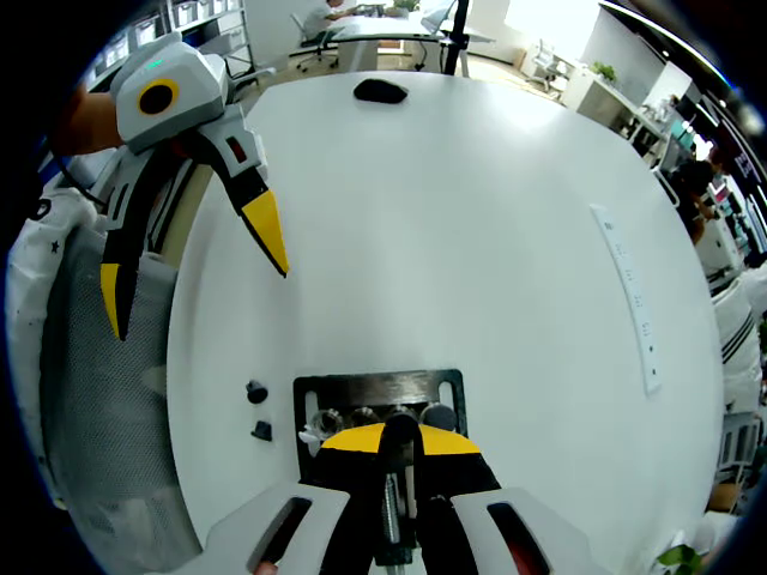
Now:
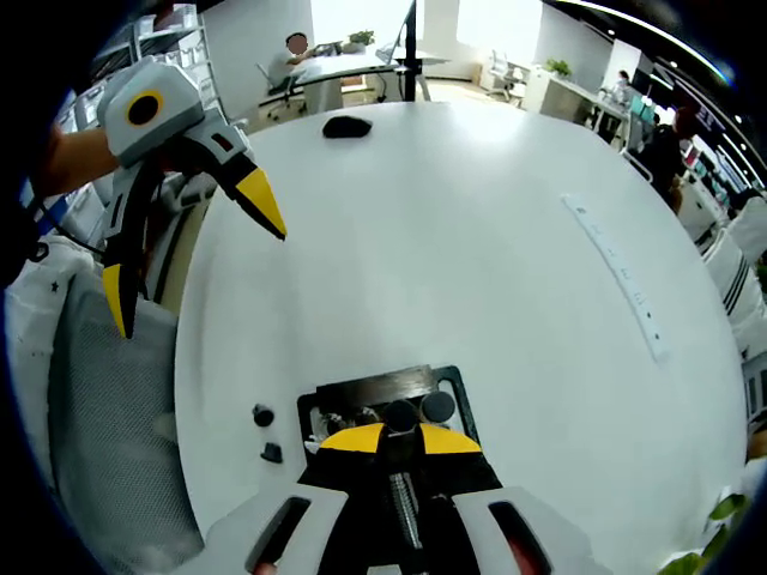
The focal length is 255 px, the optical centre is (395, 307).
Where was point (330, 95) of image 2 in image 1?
[365, 54]
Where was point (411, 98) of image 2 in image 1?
[451, 72]
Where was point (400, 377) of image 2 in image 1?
[403, 381]
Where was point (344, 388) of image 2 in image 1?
[345, 384]
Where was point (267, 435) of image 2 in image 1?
[260, 413]
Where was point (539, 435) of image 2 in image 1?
[524, 449]
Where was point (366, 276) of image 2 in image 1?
[380, 258]
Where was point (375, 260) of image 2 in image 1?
[392, 243]
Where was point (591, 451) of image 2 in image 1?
[568, 471]
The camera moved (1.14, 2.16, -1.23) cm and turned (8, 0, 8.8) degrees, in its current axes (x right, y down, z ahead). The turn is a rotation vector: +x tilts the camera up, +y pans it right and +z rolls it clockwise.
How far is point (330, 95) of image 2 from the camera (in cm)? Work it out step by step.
In image 1: (365, 54)
Lens distortion: too large to triangulate
Estimated depth ≈ 155.9 cm
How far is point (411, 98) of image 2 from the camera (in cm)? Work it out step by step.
In image 1: (451, 72)
Lens distortion: too large to triangulate
Estimated depth ≈ 62.3 cm
